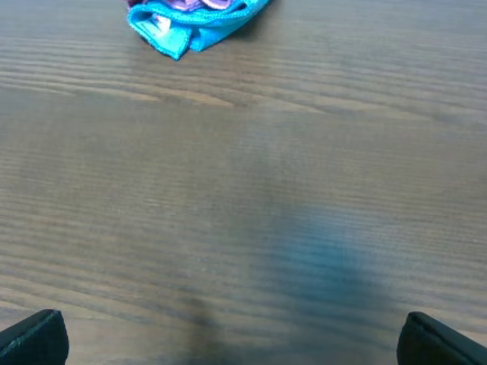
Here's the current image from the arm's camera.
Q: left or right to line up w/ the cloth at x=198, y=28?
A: Left
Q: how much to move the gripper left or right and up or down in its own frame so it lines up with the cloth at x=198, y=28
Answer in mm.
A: 28 mm to the left / 69 mm up
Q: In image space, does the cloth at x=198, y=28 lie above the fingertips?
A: Yes
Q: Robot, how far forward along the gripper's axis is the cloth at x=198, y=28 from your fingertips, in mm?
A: 290 mm
